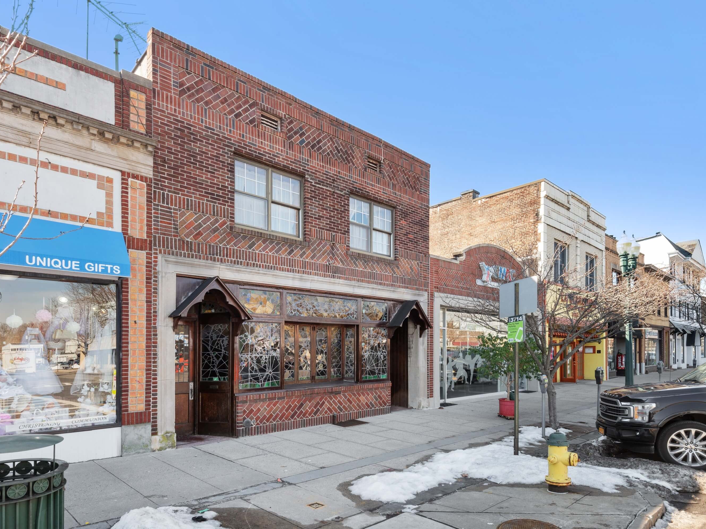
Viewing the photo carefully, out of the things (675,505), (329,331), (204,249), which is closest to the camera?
(675,505)

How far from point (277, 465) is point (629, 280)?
11.6 metres

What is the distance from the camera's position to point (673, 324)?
121ft

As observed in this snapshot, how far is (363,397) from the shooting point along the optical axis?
12.2 meters

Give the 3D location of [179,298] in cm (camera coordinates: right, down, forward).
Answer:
(-307, 60, 901)

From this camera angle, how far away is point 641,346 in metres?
32.2

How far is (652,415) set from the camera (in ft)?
27.3

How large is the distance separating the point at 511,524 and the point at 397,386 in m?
9.02

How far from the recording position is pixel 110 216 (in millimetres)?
8045

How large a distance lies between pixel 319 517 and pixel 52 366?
462 cm

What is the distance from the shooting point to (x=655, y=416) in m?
8.29

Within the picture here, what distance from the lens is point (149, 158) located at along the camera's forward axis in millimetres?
8639

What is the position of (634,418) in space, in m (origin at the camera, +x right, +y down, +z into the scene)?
(4.55, 2.48, 8.40)

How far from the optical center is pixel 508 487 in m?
6.68

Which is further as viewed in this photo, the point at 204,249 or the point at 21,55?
the point at 204,249

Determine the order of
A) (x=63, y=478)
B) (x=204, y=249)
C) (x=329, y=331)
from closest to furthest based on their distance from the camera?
(x=63, y=478) < (x=204, y=249) < (x=329, y=331)

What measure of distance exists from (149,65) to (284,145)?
3124 millimetres

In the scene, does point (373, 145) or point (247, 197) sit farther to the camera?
point (373, 145)

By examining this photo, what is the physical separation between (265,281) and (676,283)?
29163mm

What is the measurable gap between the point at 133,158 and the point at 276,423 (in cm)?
562

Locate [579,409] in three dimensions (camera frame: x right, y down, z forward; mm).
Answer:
(6374, 4083, 14600)

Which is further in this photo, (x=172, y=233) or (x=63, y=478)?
(x=172, y=233)

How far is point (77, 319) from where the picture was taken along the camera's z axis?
25.4 ft
